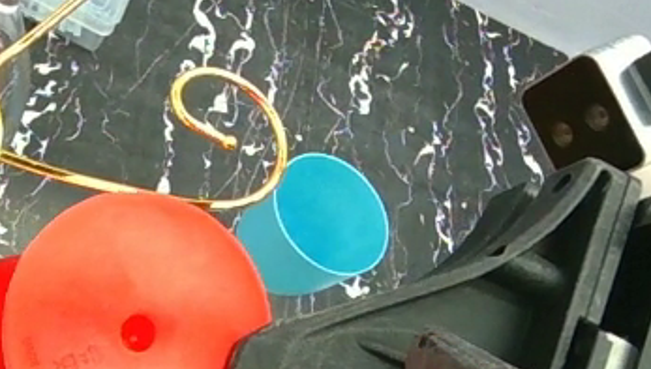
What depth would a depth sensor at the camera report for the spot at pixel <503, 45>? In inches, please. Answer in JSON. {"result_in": 38}
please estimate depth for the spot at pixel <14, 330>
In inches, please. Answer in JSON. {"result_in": 7}
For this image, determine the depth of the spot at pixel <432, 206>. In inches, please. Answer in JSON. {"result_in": 32}
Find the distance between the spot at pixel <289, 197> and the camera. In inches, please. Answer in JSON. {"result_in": 22}
